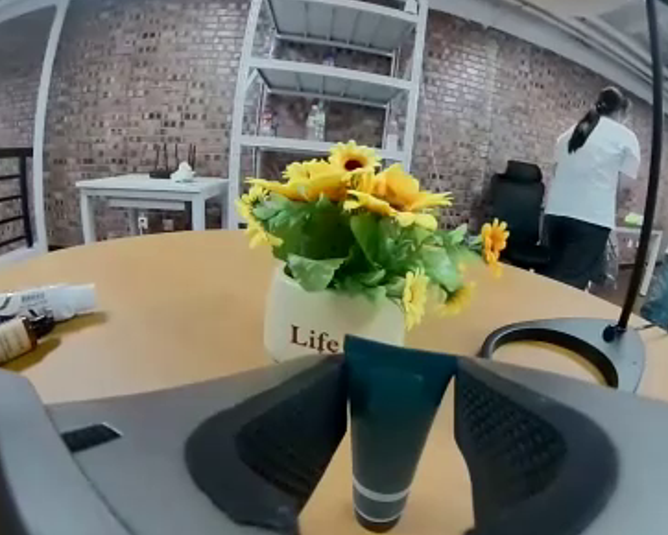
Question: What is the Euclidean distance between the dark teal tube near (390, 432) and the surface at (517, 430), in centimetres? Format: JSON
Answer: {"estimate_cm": 5.6}

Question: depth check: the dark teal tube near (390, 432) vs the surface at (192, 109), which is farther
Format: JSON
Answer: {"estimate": "surface at (192, 109)"}

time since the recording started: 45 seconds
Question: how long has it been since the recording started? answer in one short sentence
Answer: it has been 45 seconds since the recording started.

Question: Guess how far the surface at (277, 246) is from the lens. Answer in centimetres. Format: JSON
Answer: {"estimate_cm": 17.7}

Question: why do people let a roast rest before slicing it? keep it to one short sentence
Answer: resting helps the meat hold on to its juices when it's cut.

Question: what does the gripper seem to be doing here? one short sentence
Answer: it seems to be grasping a dark teal tube on a round table.

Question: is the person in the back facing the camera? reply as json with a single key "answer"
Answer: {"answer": "no"}

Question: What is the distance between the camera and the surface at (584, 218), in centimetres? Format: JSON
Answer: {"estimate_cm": 100.3}

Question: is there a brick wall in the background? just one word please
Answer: yes

